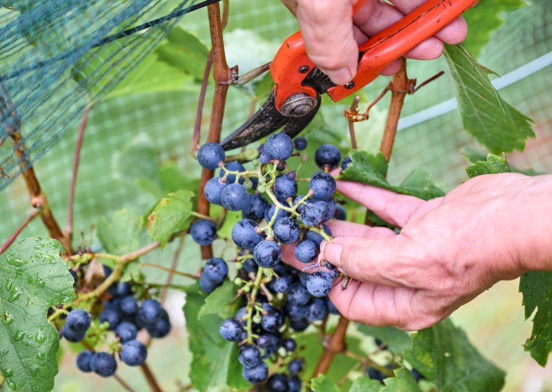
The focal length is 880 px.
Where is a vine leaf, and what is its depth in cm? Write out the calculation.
Location: (485, 105)
Edge pixels: (446, 45), (519, 150)
Span in pixels = sqrt((519 - 446)^2 + (150 - 45)^2) = 128 px
True span ≈ 7.5 cm
Distance = focal length * true span / span in pixels = 880 * 7.5 / 128 = 51.6 cm
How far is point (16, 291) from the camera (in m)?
0.46
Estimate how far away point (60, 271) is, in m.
0.46
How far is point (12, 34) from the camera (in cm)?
44.7
